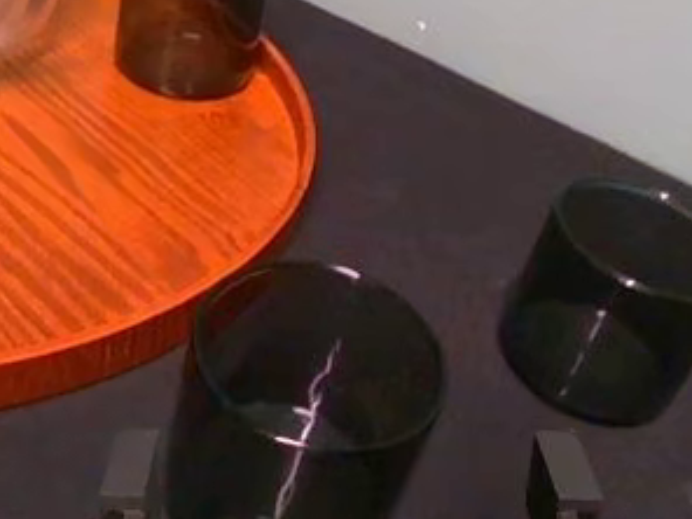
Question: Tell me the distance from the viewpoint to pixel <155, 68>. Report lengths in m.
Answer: Looks like 0.406 metres.

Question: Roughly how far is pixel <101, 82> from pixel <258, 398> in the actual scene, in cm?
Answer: 19.6 centimetres

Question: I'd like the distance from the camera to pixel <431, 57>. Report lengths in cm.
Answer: The camera is 53.4 centimetres from pixel <431, 57>.

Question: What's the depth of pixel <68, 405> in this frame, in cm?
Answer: That's 27.0 centimetres.

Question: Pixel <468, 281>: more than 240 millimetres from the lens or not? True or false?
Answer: True

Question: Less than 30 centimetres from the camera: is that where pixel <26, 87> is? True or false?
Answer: False

